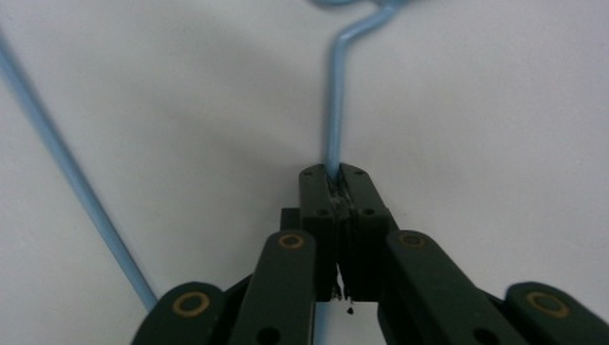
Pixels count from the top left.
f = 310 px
Input: Tell me how far into the scene the spot at (316, 71) sits, measured from the camera. Give it in centimeters. Leave out the unit.
Output: 9.6
Input: camera to the white sheet near (504, 108) distance pls
Give it in centimeters. Leave out the unit.
Output: 9.7
Input: Depth of the spot at (15, 233) from the viewer in centimeters? Leave out the unit.
Output: 11.6
Input: closer to camera: the spot at (368, 319) or the spot at (259, 131)?
Output: spot at (259, 131)
Input: Estimate depth: the spot at (239, 224). Give it in centimeters. Leave out the unit.
Output: 11.2
